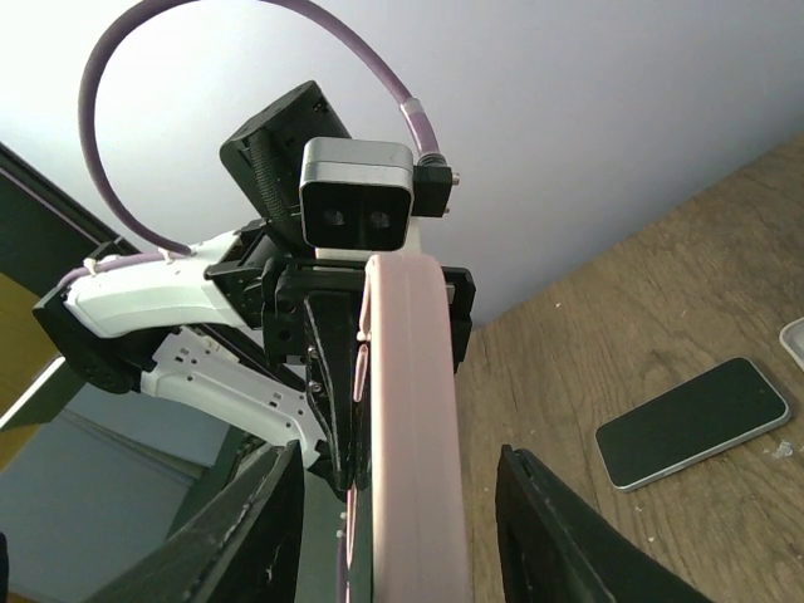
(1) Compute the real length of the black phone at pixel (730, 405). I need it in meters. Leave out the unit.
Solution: 0.146
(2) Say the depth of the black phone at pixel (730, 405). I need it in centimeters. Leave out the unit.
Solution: 39.4
